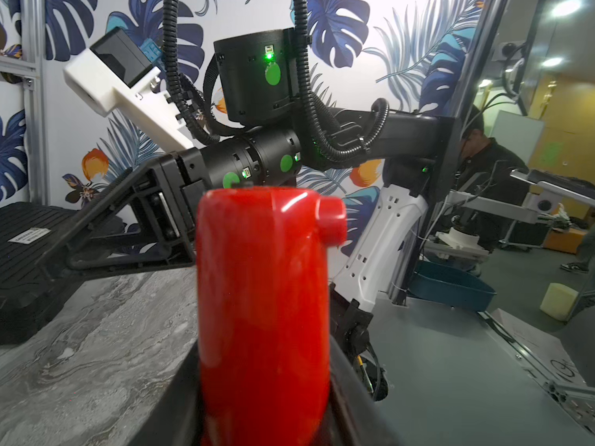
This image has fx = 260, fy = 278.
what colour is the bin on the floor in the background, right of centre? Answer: dark blue
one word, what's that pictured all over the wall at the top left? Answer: leaves
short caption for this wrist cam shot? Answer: Shiny object up close, robot arm behind
